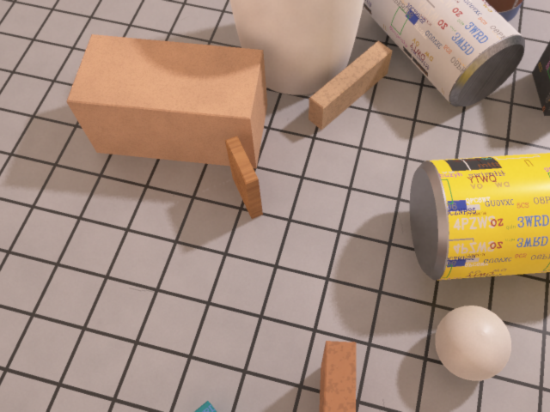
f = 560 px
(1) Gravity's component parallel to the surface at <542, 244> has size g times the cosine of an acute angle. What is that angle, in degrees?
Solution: 37
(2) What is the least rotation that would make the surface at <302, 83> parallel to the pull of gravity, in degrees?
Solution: 7
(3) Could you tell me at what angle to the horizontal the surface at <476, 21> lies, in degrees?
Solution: 5
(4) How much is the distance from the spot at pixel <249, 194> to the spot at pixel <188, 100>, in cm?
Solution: 7
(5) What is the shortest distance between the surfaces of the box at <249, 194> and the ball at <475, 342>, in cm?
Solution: 14
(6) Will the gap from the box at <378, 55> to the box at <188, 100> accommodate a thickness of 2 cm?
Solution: Yep.
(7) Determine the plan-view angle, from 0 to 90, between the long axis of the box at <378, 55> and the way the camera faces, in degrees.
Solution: 50
